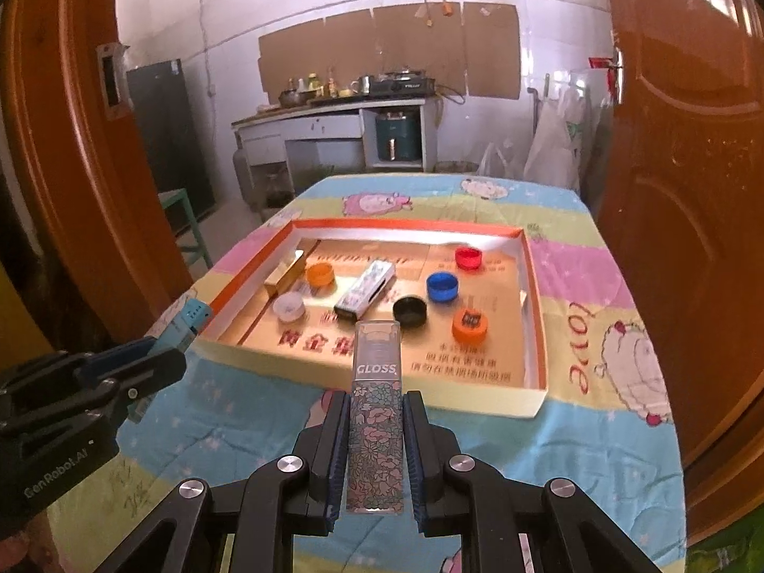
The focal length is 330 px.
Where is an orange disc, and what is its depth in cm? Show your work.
Pixel: (468, 322)
Opposite edges: (452, 324), (487, 329)
Apparent size = √((487 − 452)² + (329 − 324)²) = 35 px
Actual size ≈ 2.9 cm
Depth = focal length × actual size ÷ apparent size = 330 × 2.9 ÷ 35 = 27.3 cm
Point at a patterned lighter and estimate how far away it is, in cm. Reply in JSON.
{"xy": [374, 466], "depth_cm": 10.1}
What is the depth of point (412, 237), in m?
0.39
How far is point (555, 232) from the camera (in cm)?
40.2
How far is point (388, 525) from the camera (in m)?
0.16
